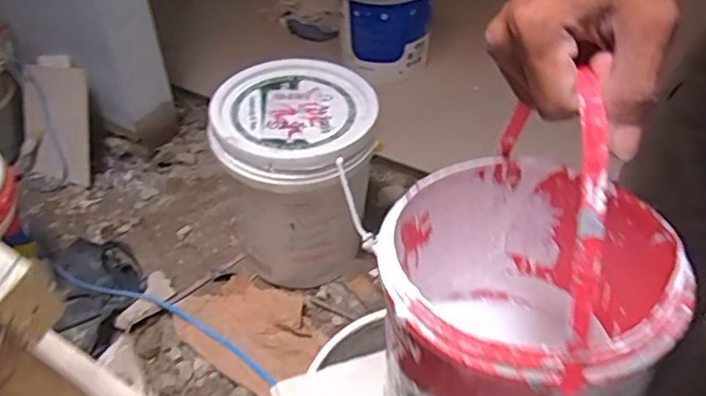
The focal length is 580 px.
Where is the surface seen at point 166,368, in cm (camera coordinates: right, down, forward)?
(-36.2, 32.6, 110.9)

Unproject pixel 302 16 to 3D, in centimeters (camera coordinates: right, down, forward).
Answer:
(-17.8, -62.0, 194.6)

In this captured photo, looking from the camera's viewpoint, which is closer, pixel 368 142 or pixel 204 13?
pixel 368 142

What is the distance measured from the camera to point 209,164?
4.830 feet

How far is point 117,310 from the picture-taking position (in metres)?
1.159

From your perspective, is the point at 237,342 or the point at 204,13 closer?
the point at 237,342

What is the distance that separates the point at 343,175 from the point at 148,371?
0.541m

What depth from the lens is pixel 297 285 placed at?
121.5 centimetres

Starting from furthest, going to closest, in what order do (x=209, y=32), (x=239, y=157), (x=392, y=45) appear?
(x=209, y=32), (x=392, y=45), (x=239, y=157)

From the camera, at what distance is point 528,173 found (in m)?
0.462

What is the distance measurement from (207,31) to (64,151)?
2.181 feet

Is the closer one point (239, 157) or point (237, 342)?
point (239, 157)

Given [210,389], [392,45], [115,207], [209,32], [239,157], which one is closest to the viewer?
[239,157]

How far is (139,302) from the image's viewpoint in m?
1.180

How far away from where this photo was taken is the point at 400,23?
5.045 ft

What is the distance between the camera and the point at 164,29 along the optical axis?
5.815 feet

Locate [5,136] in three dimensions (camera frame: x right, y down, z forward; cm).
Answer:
(-93.4, -16.6, 147.3)

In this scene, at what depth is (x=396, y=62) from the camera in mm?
1625

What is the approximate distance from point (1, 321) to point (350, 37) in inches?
51.61

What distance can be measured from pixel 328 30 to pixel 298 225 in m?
1.022

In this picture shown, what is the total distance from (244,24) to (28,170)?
828mm

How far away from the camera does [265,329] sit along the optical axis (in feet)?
3.696

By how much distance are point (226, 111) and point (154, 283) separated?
17.22 inches
